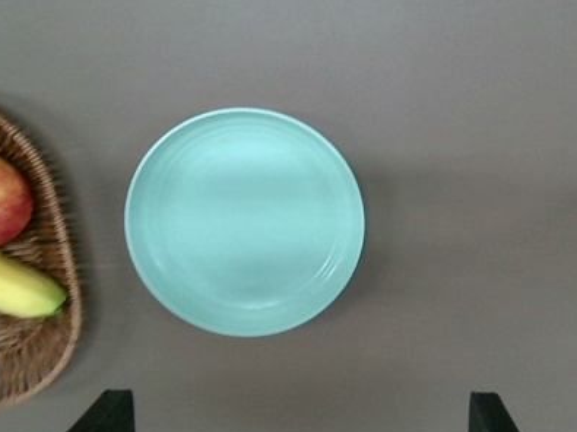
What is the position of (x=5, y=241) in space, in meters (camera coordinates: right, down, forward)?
(-0.220, 0.019, 0.461)

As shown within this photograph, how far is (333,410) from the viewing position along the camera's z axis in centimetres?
54.6

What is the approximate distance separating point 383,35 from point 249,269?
0.231 meters

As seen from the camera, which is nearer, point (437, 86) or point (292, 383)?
point (437, 86)

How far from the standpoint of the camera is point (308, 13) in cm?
45.3

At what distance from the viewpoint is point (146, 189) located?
1.587ft

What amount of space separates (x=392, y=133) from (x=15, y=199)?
303 millimetres

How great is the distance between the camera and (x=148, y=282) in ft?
1.617

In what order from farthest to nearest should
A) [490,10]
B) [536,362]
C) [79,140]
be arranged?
[536,362], [79,140], [490,10]

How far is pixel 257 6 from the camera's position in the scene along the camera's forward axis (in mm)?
454

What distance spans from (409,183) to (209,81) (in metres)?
0.190

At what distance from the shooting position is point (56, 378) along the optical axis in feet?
1.808

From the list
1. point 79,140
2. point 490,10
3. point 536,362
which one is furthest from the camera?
point 536,362

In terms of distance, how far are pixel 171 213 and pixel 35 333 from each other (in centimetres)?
16.5

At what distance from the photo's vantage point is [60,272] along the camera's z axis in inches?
19.63

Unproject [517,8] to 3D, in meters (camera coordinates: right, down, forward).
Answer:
(0.188, -0.171, 0.442)

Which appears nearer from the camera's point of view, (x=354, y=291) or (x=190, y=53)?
(x=190, y=53)

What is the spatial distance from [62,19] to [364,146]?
0.875 feet

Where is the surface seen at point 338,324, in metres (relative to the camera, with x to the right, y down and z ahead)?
(0.046, 0.099, 0.523)

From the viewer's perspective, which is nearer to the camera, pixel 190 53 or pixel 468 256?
pixel 190 53

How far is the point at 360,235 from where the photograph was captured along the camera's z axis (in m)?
0.475

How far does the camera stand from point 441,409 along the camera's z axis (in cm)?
54.1

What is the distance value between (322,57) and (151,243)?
21.3 cm
